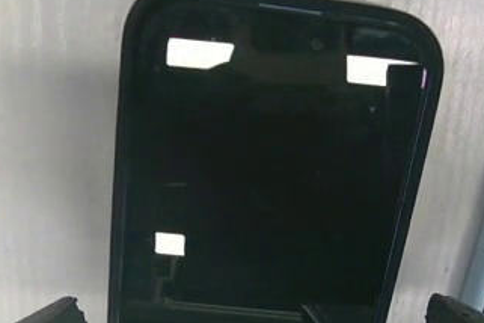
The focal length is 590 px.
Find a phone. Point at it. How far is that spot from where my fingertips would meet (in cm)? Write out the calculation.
Where the fingertips would meet: at (255, 308), depth ≈ 14.9 cm
Phone: at (278, 110), depth ≈ 14.6 cm
Ahead = object depth - fingertip depth = 14.6 - 14.9 = -0.3 cm
Right of the fingertips ≈ 0.6 cm
Down from the fingertips ≈ -4.9 cm
Straight-line distance = √(ahead² + right² + down²) = √((-0.3)² + 0.6² + (-4.9)²) = 4.9 cm
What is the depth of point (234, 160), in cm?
15.1
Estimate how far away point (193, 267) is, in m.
0.162
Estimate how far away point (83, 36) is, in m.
0.146
